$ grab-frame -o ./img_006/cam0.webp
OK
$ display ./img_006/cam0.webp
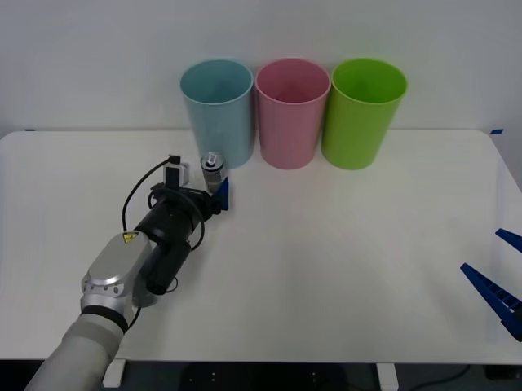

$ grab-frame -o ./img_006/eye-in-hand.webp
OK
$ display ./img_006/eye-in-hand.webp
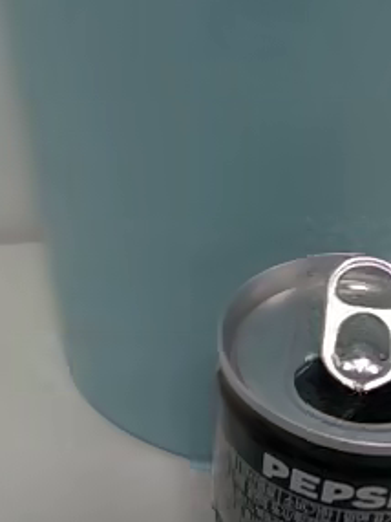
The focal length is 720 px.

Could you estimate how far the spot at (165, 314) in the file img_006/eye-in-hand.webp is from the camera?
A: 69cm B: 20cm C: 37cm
B

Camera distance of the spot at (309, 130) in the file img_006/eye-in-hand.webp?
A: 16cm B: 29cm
A

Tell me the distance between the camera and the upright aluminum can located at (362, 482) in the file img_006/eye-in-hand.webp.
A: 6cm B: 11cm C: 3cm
B

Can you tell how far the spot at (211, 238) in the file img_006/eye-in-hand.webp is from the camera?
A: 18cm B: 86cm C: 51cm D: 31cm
A

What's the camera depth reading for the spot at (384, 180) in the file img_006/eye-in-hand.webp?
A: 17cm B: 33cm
A

